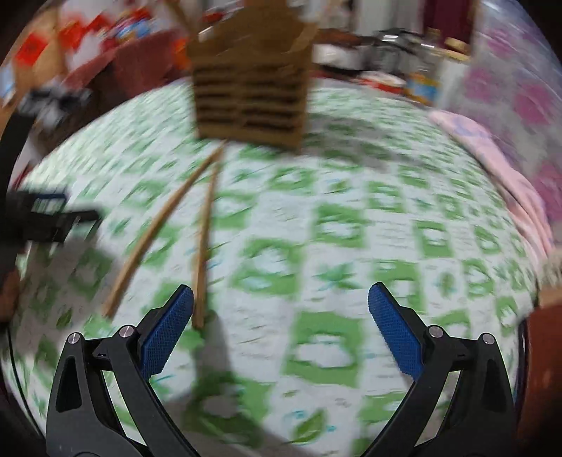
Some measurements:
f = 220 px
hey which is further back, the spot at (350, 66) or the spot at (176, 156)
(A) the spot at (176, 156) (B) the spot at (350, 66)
B
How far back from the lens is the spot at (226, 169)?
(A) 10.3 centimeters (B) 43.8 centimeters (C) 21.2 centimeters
C
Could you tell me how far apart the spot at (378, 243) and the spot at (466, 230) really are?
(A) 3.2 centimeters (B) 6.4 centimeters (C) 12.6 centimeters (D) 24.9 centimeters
C
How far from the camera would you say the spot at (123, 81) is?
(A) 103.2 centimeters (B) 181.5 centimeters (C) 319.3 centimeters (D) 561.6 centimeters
A
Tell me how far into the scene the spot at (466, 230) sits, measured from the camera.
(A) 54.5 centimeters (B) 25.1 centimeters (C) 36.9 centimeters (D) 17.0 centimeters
D
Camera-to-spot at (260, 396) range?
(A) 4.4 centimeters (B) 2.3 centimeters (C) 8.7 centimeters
C
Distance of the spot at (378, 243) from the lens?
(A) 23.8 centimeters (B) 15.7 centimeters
B
